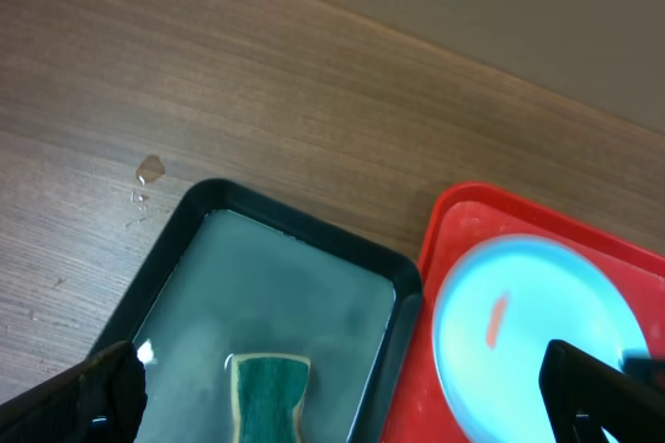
Query: Would lifting the smeared plate at pixel <527, 295> straight up in the picture leave it on the right side of the image?
Result: Yes
Query: For the smeared plate at pixel <527, 295> to come early in a sideways sweep across the picture, which side should the sweep start on, right or left?
Result: Right
Query: If the camera image were accidentally flipped horizontally twice, which side of the gripper would the green sponge be on, left or right?
Result: Left
